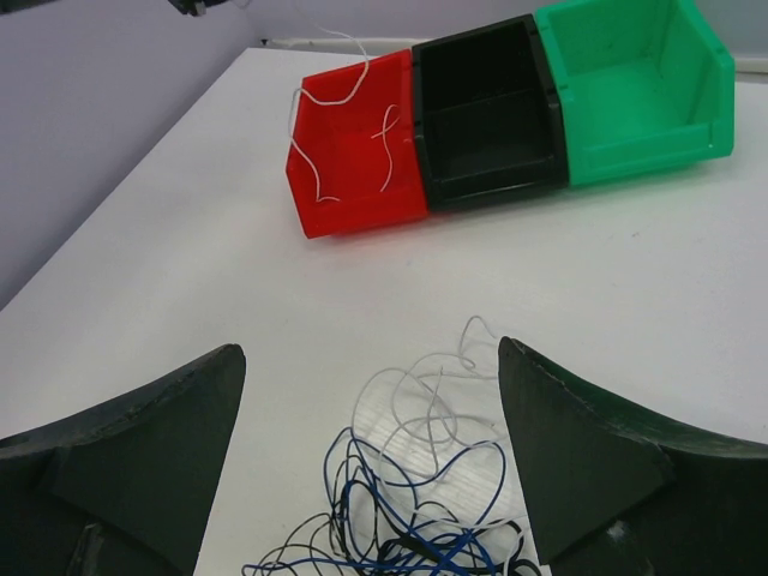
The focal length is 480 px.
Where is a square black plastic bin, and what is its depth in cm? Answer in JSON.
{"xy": [486, 101], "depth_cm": 51.2}
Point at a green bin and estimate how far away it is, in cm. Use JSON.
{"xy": [643, 72], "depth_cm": 46.2}
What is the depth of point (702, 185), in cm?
38.3
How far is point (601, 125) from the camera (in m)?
0.444
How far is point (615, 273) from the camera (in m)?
0.367
